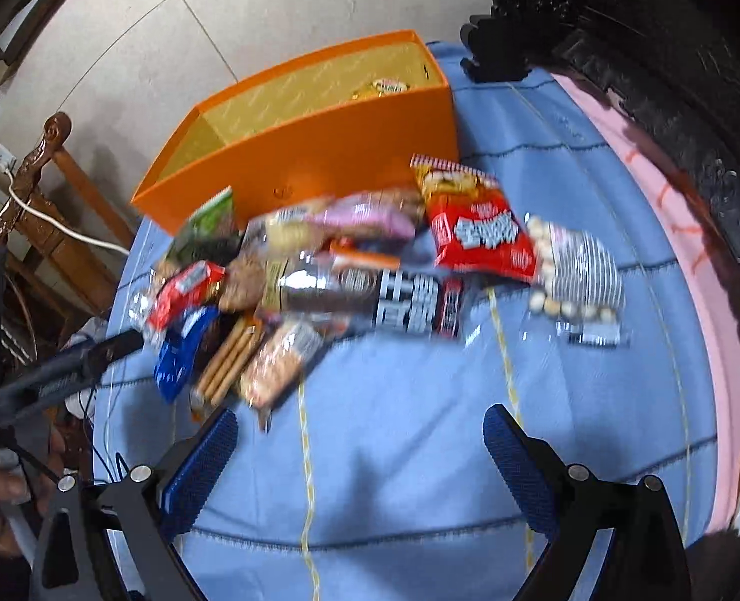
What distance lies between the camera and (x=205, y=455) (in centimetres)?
7.7

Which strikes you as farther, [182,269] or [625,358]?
[182,269]

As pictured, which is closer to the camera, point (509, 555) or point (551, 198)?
point (509, 555)

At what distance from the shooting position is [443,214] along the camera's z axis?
8.17 inches

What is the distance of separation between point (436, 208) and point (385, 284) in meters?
0.068

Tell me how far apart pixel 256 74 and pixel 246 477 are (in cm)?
47.6

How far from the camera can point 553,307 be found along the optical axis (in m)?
0.191

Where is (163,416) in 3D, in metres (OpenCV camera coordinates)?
(-0.219, 0.120, 0.256)

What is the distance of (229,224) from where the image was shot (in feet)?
0.863

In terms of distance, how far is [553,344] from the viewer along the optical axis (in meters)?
0.195

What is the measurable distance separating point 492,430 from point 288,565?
7.86 inches

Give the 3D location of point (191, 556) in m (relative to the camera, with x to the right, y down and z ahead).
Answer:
(-0.170, 0.241, 0.180)

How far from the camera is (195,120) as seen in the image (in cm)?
34.9

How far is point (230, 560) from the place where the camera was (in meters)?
0.174

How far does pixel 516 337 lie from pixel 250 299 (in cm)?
21.3

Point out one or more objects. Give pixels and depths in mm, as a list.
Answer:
- red chip bag (480, 226): 208 mm
- striped bag (580, 281): 169 mm

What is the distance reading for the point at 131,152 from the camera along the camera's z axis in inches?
18.48

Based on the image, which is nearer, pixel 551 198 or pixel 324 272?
pixel 324 272
